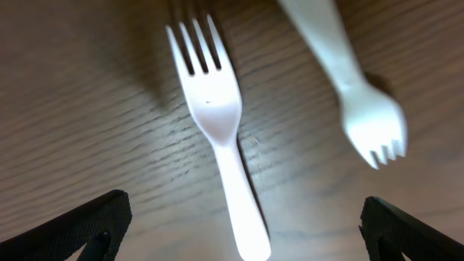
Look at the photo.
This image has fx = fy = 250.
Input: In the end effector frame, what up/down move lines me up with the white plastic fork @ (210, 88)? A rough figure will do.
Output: Up: 37 millimeters
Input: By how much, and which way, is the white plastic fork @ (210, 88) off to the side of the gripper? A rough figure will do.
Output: Left: 15 millimeters
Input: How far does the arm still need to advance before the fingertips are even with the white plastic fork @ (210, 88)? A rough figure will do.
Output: 40 millimeters
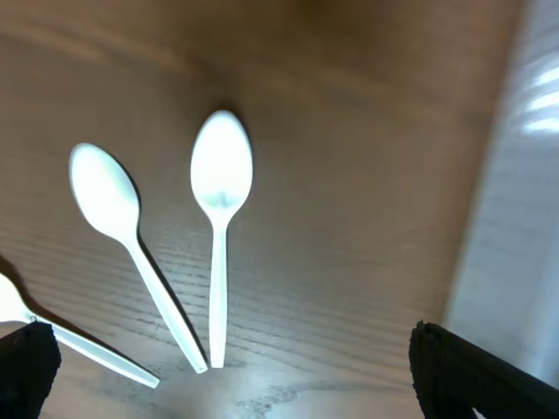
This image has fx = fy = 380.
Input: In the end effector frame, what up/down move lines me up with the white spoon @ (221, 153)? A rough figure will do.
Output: Up: 2 millimeters
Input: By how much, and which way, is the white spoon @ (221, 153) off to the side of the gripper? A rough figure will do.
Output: Left: 4 millimeters
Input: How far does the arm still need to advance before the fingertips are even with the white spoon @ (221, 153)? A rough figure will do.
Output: 152 millimeters
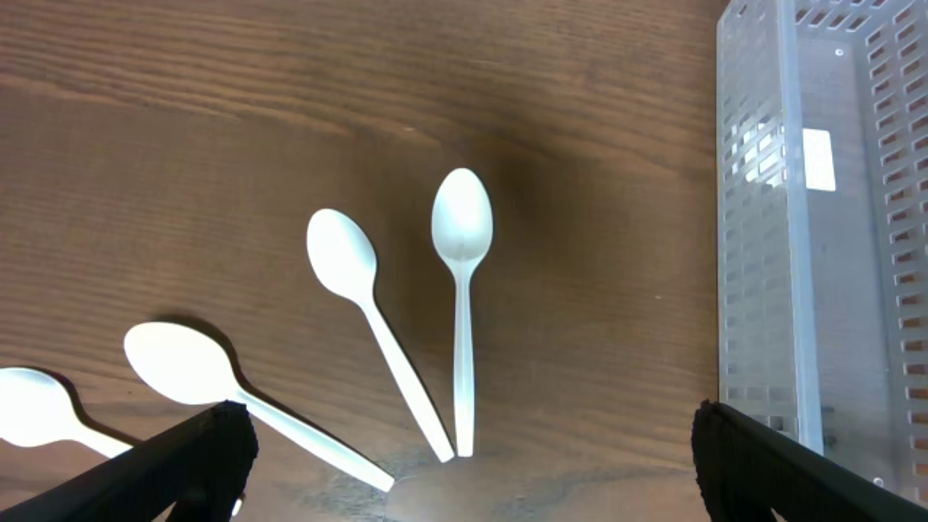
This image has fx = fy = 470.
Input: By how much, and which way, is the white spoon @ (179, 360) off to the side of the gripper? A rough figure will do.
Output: Left: 164 millimeters
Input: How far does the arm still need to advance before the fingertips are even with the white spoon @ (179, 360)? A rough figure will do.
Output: 142 millimeters
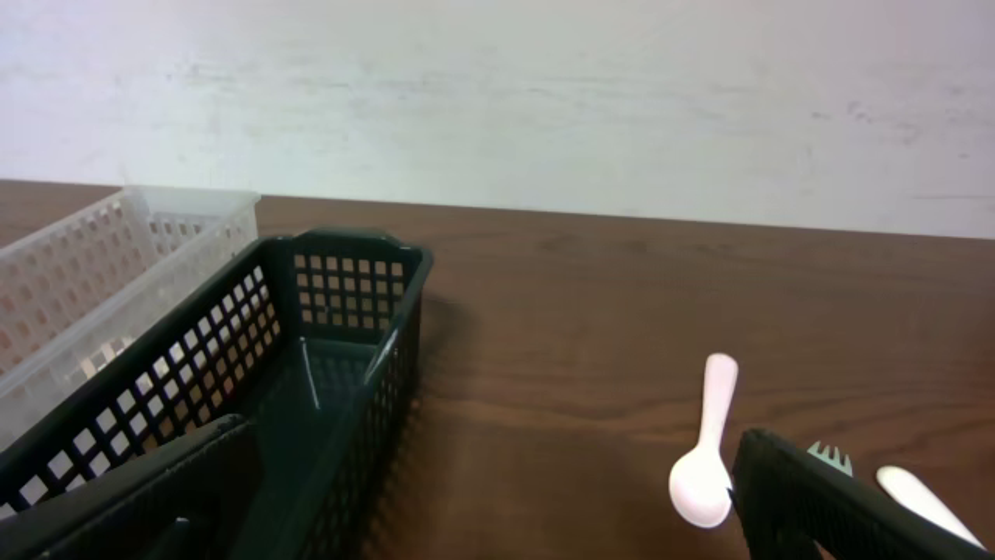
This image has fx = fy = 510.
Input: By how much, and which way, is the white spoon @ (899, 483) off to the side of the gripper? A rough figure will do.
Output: Right: 230 millimeters
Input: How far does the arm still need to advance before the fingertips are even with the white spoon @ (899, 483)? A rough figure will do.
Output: 139 millimeters
